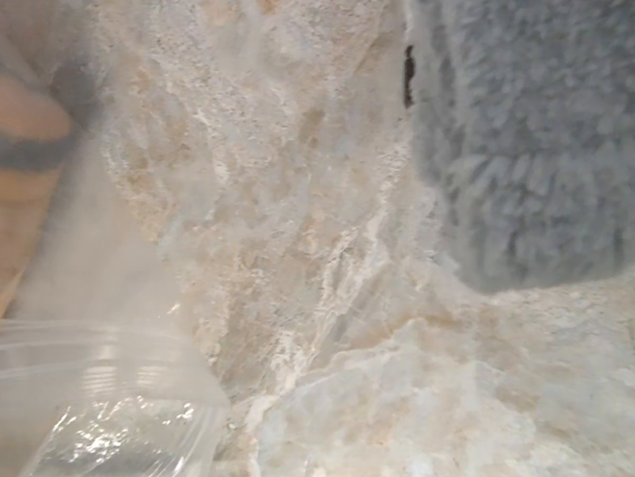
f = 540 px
The point at [119, 14] closer than the point at [518, 330]?
A. Yes
B. No
-> B
More than 40 cm between the camera and the point at [82, 244]?
A. No
B. Yes
-> A
Depth to the point at [89, 243], please.
A. 30.1 cm
B. 16.3 cm
C. 55.5 cm
-> A
Now find how far the point at [119, 14] is from the point at [416, 454].
A. 25.2 cm
B. 95.5 cm
C. 49.0 cm
-> A
I'm trying to tell which is farther from the camera, the point at [122, 91] or the point at [416, 454].
A. the point at [416, 454]
B. the point at [122, 91]
-> B
Estimate, in the real 3D scene, the distance from the point at [518, 330] to the point at [122, 91].
A. 11.2 cm
B. 22.4 cm
C. 5.6 cm
D. 44.8 cm
-> B
How far is the point at [82, 244] from the point at [539, 175]?
A. 12.0 cm
B. 26.3 cm
-> B
Report the depth value at the point at [539, 175].
A. 5.9 cm
B. 3.5 cm
C. 10.1 cm
-> C
